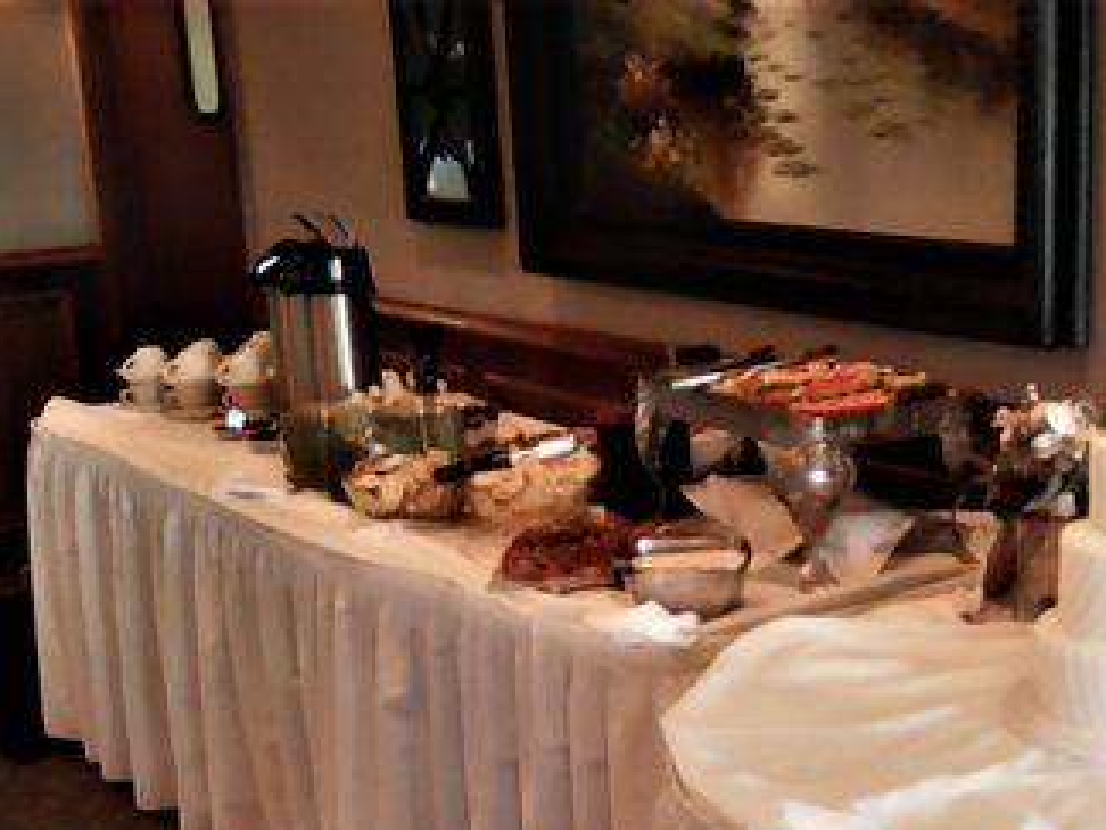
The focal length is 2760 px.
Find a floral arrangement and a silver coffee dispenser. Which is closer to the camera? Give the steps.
Floral arrangement: at (1039, 455), depth ≈ 290.2 cm
Silver coffee dispenser: at (319, 350), depth ≈ 425.1 cm
Comparison: 290.2 < 425.1
Closer: floral arrangement
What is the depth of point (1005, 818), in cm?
251.6
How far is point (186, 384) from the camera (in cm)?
457.6
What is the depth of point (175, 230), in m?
5.481
